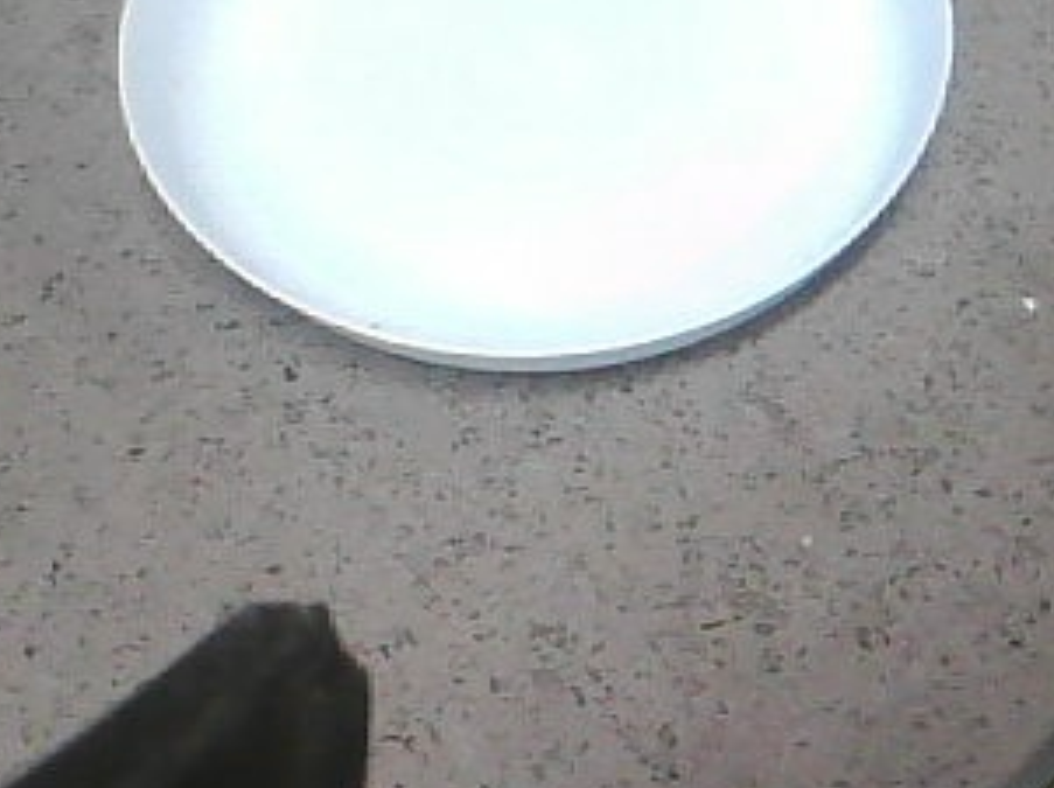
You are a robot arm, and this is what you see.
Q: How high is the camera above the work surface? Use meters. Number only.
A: 0.300
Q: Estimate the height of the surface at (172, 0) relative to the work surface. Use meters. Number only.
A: 0.015
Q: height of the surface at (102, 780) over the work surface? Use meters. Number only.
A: 0.212
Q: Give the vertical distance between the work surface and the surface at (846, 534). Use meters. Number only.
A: 0.000
